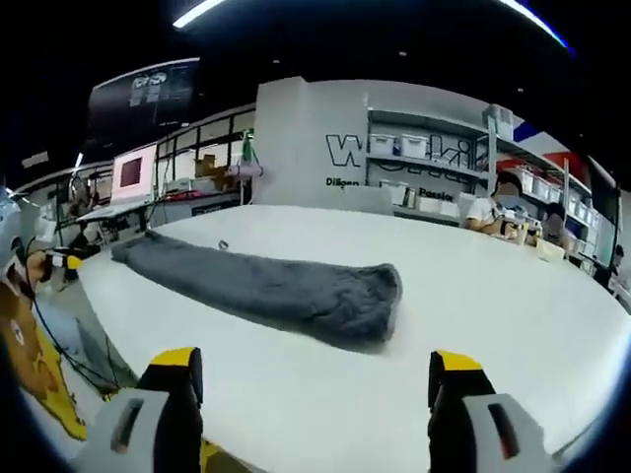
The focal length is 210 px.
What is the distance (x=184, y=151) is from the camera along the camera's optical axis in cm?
383.6

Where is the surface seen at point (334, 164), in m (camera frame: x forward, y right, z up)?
(2.660, 0.245, 1.250)

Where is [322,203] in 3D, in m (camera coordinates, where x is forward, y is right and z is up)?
(2.895, 0.085, 0.730)

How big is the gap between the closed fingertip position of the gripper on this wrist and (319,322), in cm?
10.0

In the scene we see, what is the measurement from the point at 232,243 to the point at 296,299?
354 millimetres

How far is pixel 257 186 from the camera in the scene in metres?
2.93

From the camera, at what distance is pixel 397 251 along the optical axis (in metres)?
0.52

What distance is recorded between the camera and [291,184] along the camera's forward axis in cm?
286.7

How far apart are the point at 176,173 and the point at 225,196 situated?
301.0 centimetres

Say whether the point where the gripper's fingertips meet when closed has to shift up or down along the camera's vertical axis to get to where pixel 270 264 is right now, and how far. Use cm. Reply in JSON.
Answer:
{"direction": "up", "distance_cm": 3.7}

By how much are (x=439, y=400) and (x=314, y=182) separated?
2967mm

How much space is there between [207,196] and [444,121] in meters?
3.01

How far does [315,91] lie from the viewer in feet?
7.68

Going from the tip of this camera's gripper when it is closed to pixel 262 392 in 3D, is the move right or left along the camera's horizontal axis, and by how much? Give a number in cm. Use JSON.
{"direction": "left", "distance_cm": 5.8}

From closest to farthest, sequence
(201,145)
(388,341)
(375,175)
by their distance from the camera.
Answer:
(388,341) → (375,175) → (201,145)

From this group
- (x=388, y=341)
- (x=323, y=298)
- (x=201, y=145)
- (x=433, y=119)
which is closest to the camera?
(x=388, y=341)

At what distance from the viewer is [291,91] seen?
233.5 centimetres

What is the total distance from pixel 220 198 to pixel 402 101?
2.85 meters

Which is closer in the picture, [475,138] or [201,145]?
[475,138]

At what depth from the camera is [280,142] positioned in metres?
2.66

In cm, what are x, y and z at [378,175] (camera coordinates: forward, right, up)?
(252.6, 81.0, 104.6)

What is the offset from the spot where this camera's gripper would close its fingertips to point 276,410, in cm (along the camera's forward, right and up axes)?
(0.4, -4.4, -7.1)

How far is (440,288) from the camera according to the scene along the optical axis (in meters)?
0.33

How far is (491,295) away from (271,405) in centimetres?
41.7

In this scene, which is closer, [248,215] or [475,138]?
[248,215]

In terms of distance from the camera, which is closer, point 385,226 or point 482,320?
point 482,320

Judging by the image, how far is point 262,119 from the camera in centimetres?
255.5
